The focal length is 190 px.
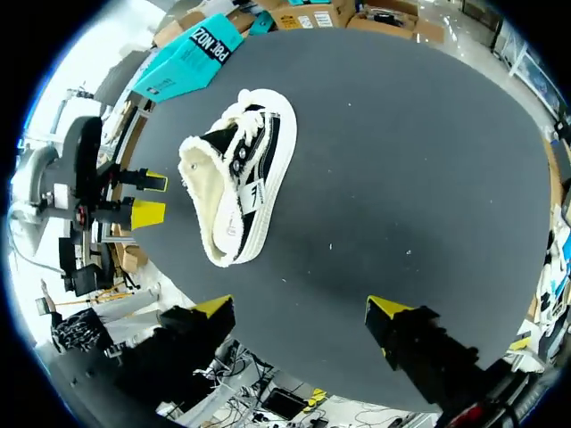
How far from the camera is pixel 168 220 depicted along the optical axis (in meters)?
0.336

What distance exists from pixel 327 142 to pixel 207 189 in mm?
176

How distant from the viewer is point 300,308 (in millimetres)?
236

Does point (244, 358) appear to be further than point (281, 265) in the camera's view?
Yes

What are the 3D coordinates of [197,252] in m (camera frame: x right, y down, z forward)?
(-0.178, 0.044, 0.299)

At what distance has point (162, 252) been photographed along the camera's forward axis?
339 mm

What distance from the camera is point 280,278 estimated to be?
0.247 m

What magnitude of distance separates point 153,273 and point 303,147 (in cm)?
210.1

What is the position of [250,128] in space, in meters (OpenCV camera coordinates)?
(-0.054, -0.113, 0.187)

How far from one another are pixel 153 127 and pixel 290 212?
0.591 m

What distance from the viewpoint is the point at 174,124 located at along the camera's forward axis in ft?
1.208

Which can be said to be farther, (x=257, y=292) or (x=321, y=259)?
(x=257, y=292)

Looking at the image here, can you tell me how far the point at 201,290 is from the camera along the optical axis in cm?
29.4

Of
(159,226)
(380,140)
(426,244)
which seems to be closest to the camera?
(426,244)

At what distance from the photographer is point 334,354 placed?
216 millimetres

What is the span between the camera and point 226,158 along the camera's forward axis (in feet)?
0.549

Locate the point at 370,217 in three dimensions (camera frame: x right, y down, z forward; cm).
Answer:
(8.8, -1.3, 21.4)

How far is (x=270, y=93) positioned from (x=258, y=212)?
6.77 inches

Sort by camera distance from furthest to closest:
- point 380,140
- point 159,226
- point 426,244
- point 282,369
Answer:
1. point 159,226
2. point 282,369
3. point 380,140
4. point 426,244

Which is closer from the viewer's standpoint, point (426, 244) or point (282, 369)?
point (426, 244)

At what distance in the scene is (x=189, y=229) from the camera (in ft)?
1.014

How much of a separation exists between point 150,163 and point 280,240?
471 millimetres

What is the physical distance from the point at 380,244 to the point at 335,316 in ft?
0.350
